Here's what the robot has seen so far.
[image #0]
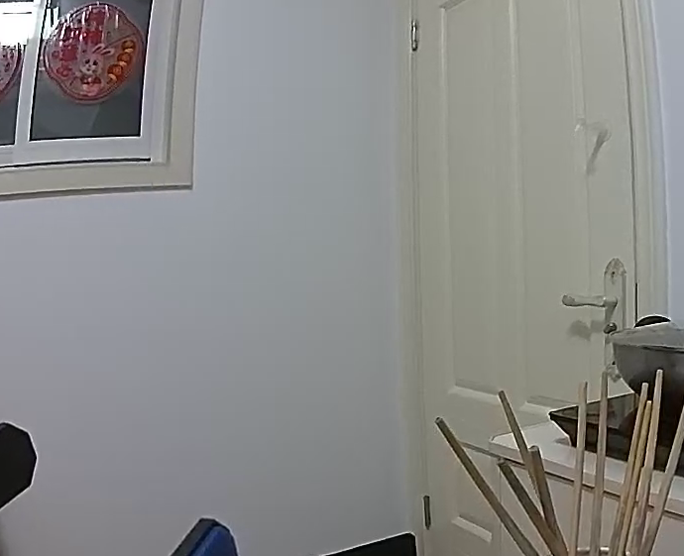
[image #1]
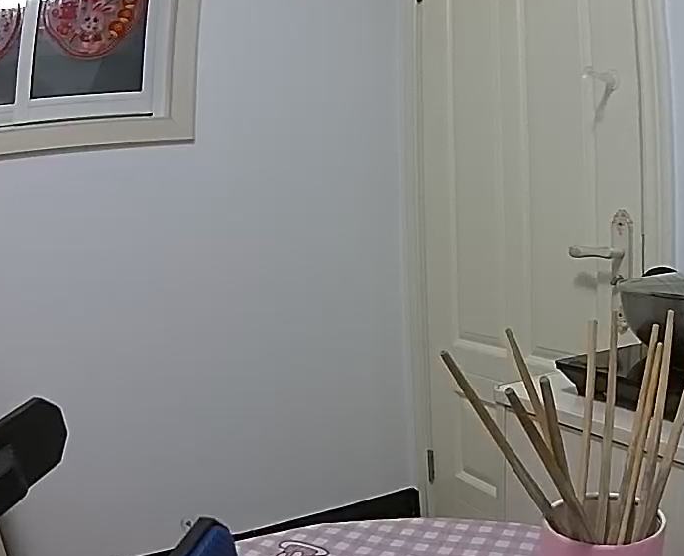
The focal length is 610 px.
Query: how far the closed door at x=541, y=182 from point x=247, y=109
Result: 0.9 meters
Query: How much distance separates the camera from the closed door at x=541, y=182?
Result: 1.4 meters
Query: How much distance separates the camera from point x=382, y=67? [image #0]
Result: 2.0 meters
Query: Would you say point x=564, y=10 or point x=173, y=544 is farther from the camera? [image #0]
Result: point x=173, y=544
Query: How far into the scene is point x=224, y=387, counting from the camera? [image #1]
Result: 1.8 meters
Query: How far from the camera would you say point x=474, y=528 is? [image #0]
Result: 1.7 meters
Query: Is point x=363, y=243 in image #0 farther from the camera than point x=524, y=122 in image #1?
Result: yes
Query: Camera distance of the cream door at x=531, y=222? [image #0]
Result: 1.4 meters
